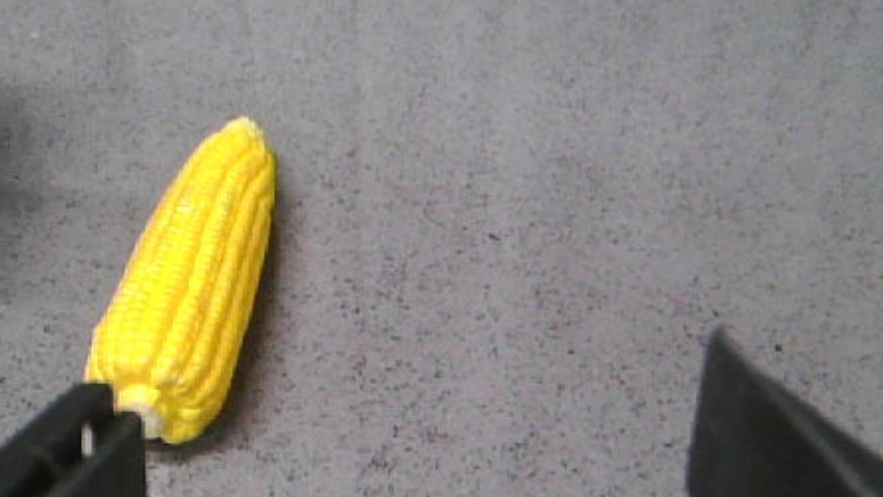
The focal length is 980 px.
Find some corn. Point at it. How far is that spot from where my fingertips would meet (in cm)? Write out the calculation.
Where the fingertips would meet: pixel (418, 444), depth: about 11.7 cm
Corn: pixel (172, 329), depth: about 33.3 cm
Forward = object depth - fingertip depth = 33.3 - 11.7 = 21.6 cm
Right of the fingertips: about -7.8 cm
Down from the fingertips: about 2.0 cm
Straight-line distance = sqrt(forward^2 + right^2 + down^2) = sqrt(21.6^2 + (-7.8)^2 + 2.0^2) = 23.1 cm
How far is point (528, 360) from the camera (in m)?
0.386
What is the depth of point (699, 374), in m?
0.382
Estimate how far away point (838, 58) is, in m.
0.585
